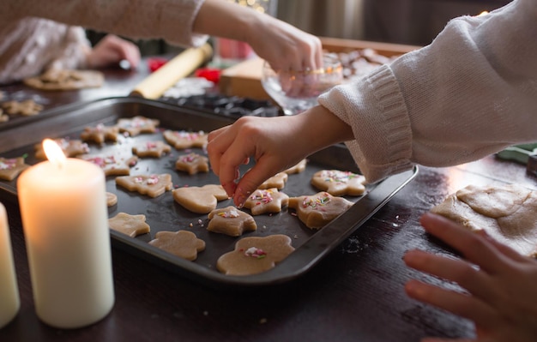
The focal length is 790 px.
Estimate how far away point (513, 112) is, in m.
0.86
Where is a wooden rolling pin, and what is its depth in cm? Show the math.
Position in the image: (172, 72)
Edge pixels: (131, 95), (211, 47)
Span in pixels = √((211 − 131)² + (95 − 47)²) = 93 px
Physical span ≈ 16.9 cm
Depth = focal length × physical span / span in pixels = 790 × 16.9 / 93 = 143.6 cm
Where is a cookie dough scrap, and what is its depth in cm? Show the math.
Position in the image: (66, 80)
Edge pixels: (23, 81), (104, 78)
Span in pixels = √((104 − 23)² + (81 − 78)²) = 81 px
Physical span ≈ 15.1 cm
Depth = focal length × physical span / span in pixels = 790 × 15.1 / 81 = 147.3 cm
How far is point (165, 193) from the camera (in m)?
1.01
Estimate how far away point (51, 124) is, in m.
1.18
